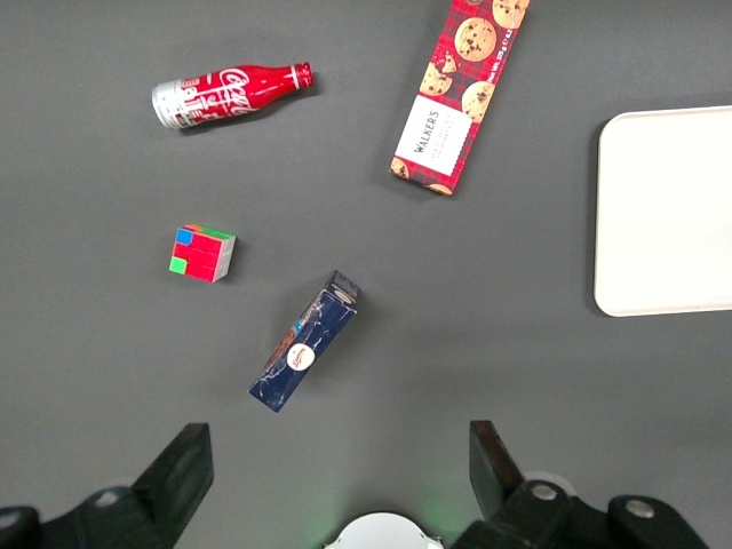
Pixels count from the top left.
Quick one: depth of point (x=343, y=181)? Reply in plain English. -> About 0.545 meters from the camera.
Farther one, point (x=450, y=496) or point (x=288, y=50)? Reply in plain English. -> Point (x=450, y=496) is the more distant one.
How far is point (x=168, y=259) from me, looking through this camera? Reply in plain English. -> The camera is 0.564 meters from point (x=168, y=259).
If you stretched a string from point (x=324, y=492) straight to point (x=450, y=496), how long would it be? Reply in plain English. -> Around 0.185 meters.
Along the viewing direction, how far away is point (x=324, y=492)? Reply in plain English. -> About 0.649 meters from the camera.
